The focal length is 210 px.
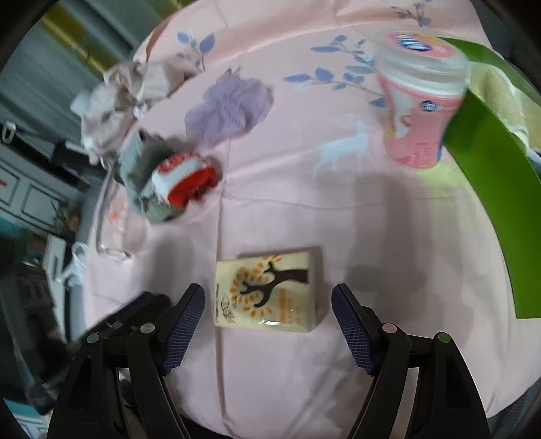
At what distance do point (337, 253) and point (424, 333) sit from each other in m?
0.090

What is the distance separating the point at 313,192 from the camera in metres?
0.170

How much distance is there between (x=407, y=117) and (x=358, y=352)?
0.140 m

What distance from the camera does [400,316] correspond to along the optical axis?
11.2cm

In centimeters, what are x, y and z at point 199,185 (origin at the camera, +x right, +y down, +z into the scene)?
(-7.2, -4.6, 20.3)

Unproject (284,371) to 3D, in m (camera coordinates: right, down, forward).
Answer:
(0.012, 0.105, 0.130)

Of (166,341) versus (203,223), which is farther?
(203,223)

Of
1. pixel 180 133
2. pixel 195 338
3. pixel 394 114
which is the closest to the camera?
pixel 394 114

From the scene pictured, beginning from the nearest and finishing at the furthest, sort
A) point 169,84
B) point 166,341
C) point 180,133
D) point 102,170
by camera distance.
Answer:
point 166,341 < point 180,133 < point 169,84 < point 102,170

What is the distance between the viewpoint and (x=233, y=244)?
18.4cm

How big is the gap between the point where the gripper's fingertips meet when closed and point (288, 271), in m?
0.016

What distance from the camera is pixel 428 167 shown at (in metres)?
0.132

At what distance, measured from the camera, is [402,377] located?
0.044 metres

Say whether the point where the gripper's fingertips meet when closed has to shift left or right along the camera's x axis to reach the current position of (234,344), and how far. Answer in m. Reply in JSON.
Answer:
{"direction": "left", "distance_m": 0.029}

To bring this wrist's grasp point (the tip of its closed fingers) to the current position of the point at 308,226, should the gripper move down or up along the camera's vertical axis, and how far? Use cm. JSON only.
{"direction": "up", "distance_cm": 4.0}

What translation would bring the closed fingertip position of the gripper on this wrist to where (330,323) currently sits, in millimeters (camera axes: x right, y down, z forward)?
(42, 28, 2)

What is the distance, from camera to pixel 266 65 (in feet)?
0.924

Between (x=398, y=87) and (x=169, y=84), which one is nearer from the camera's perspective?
(x=398, y=87)

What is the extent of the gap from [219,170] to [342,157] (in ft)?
0.438

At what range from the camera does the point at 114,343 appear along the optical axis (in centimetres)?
6.1

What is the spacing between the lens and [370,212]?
0.146 metres

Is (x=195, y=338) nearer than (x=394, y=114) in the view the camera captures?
No

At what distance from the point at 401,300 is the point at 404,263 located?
1.02 inches

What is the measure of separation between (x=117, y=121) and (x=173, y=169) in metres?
0.419

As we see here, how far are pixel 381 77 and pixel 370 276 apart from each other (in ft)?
0.439

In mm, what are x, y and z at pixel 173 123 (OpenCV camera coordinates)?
(-176, -200, 321)

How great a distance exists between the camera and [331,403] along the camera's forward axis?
0.352ft
